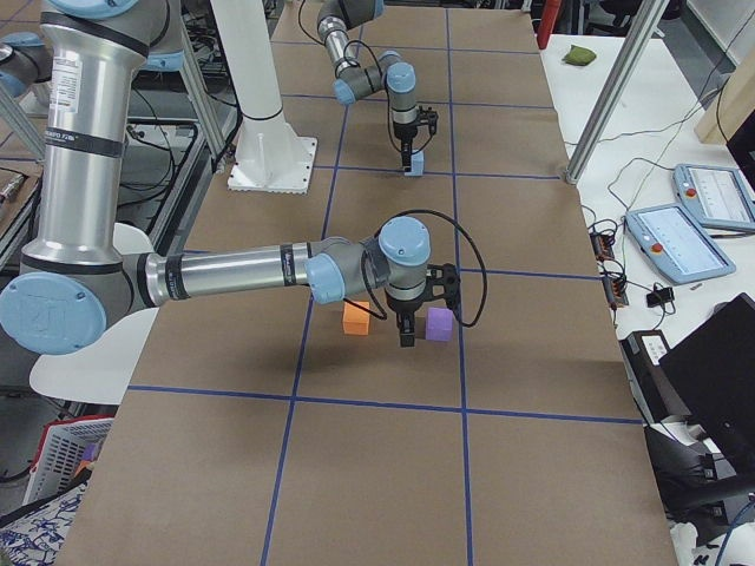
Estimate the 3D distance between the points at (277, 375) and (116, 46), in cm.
74.2
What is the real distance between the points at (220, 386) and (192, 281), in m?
0.404
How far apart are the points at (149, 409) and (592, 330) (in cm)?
110.2
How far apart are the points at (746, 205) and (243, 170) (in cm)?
171.3
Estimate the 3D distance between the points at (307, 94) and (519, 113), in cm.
82.4
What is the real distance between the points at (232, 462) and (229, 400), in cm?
14.1
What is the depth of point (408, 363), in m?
1.072
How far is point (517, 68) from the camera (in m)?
1.851
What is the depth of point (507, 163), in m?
1.503
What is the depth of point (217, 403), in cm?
101.2
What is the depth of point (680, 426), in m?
1.082
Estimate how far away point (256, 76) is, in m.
1.160
